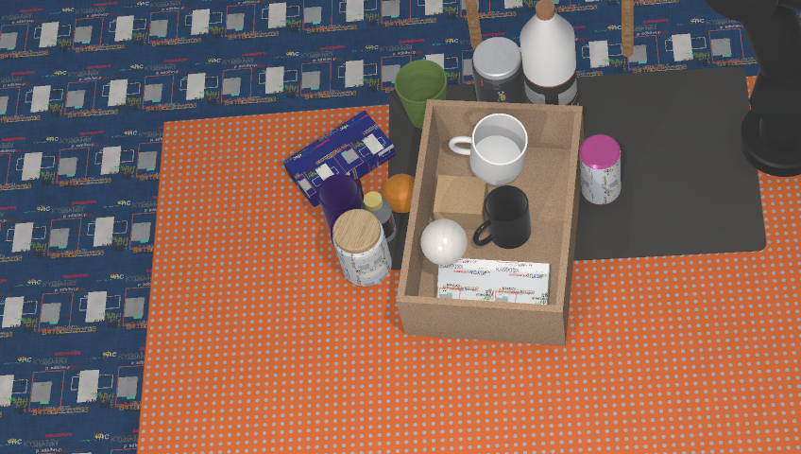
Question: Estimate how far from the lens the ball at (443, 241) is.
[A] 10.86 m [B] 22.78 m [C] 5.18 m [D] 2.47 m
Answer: D

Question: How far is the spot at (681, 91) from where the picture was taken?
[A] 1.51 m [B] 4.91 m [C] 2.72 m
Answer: C

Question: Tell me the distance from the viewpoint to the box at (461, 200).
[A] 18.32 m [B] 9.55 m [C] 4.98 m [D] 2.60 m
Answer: D

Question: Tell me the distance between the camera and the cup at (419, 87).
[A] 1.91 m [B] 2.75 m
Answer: B

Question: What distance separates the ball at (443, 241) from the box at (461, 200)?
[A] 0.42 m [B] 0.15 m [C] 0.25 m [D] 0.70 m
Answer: B

